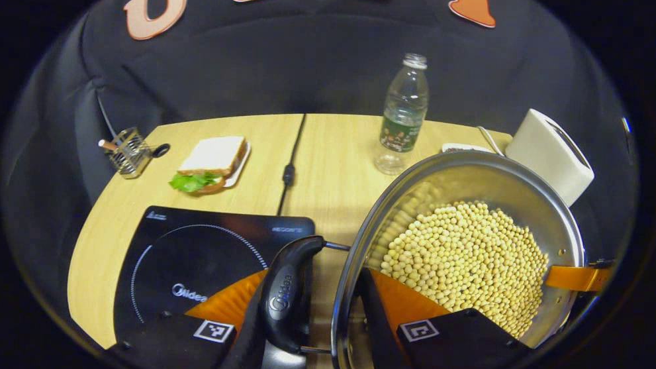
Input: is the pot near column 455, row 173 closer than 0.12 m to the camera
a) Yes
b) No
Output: b
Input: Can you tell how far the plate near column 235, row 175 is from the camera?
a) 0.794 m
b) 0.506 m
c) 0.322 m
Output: c
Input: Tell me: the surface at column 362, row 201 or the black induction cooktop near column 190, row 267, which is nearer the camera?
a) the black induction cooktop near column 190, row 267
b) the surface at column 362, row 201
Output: a
